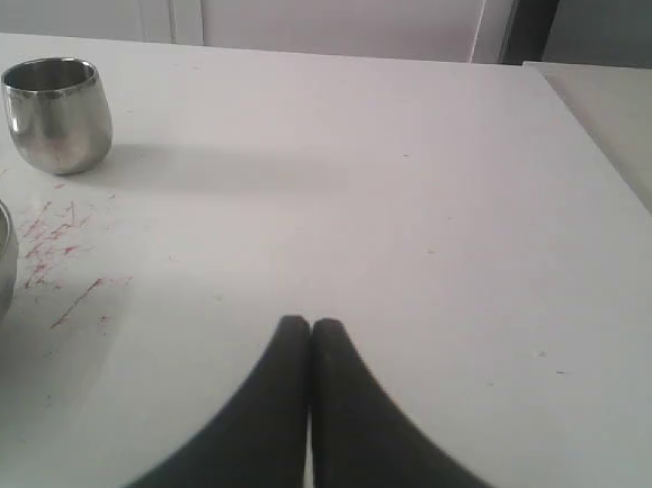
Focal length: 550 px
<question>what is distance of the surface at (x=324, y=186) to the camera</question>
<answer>18.0 inches.</answer>
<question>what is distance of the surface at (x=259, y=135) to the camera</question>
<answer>20.5 inches.</answer>
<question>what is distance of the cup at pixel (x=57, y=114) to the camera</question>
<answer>16.0 inches.</answer>
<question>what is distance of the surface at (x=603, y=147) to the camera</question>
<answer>22.3 inches.</answer>
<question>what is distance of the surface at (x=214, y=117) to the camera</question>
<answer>21.4 inches.</answer>
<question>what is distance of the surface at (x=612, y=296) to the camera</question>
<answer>14.8 inches.</answer>
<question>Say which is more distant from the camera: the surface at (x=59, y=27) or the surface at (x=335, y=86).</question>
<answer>The surface at (x=59, y=27).</answer>
